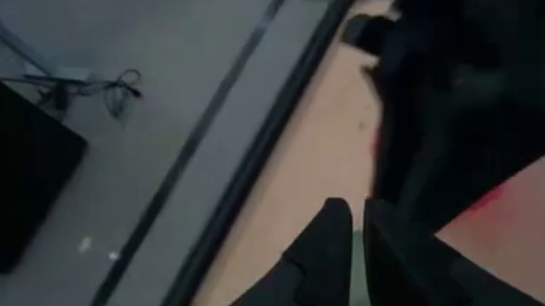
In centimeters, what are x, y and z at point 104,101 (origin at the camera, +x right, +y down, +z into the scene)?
(-79.2, -24.5, 225.0)

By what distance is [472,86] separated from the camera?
15.9 centimetres

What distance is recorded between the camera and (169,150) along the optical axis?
1817 mm

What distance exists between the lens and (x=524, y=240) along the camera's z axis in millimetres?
327

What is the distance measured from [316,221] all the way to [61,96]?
8.471ft

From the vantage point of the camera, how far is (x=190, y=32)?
222.1 cm

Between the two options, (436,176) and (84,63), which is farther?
(84,63)

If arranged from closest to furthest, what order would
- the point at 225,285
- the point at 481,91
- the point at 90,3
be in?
1. the point at 481,91
2. the point at 225,285
3. the point at 90,3

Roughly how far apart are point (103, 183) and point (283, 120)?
1.564 meters

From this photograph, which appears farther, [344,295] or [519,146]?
[519,146]

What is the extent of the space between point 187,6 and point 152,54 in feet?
1.054

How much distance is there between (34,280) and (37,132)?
1.851 feet

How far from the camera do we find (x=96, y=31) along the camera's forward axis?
2.725m

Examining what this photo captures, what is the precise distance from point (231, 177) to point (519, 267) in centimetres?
28.8

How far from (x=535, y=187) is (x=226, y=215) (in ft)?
0.946

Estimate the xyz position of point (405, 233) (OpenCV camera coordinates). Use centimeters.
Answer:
(2.5, 1.5, 8.3)

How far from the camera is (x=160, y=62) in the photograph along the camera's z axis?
7.224ft

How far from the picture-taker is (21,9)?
352.0cm

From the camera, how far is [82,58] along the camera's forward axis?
8.585 ft

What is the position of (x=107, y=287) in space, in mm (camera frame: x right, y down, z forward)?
(-546, 448, 1588)

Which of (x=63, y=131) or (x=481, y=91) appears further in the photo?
(x=63, y=131)

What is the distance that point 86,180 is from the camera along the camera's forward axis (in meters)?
1.978

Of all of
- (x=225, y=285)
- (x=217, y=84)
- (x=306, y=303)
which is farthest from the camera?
(x=217, y=84)
